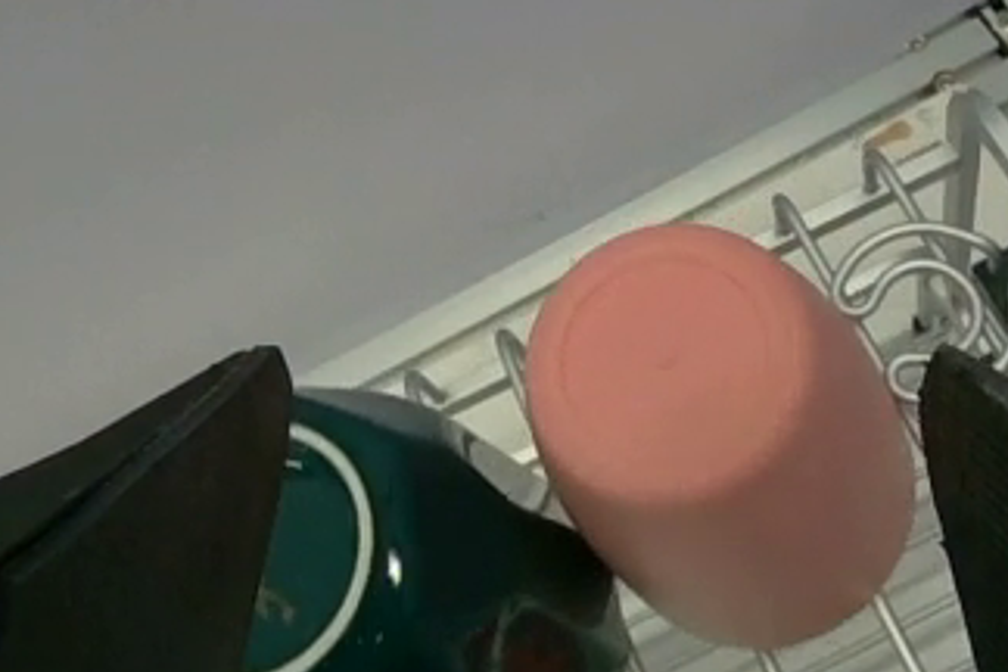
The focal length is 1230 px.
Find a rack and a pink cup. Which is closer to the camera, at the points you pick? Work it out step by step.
Rack: pixel (959, 163), depth ≈ 36.9 cm
Pink cup: pixel (717, 418), depth ≈ 20.8 cm
Comparison: 20.8 < 36.9
Closer: pink cup
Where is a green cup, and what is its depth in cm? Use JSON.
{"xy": [440, 651], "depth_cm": 21.0}
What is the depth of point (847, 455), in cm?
22.2
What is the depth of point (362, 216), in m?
0.56
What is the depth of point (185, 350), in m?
0.58
